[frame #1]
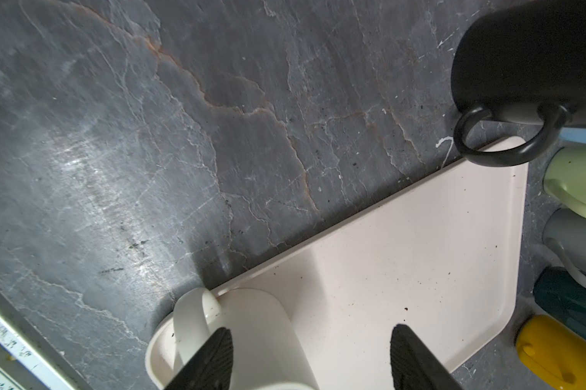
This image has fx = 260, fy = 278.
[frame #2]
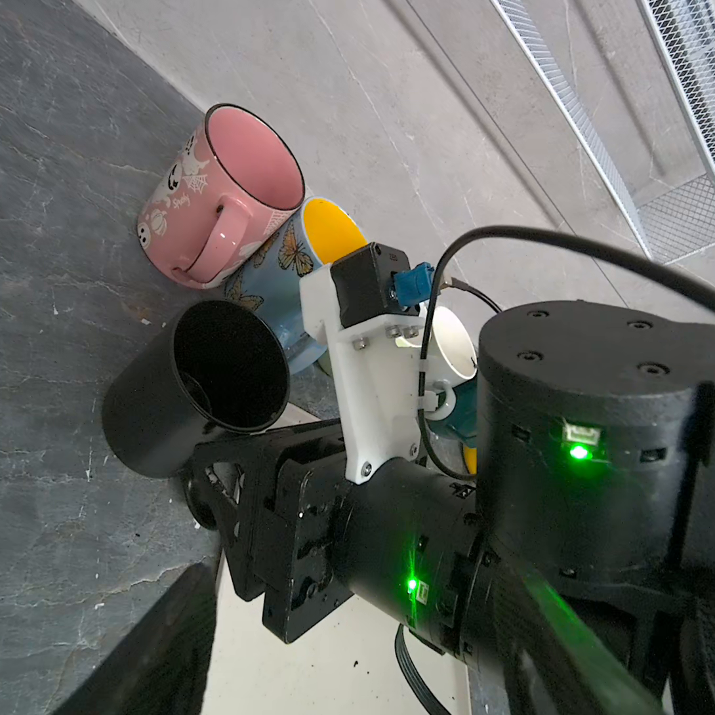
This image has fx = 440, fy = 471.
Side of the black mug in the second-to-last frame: right.
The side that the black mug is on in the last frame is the left.
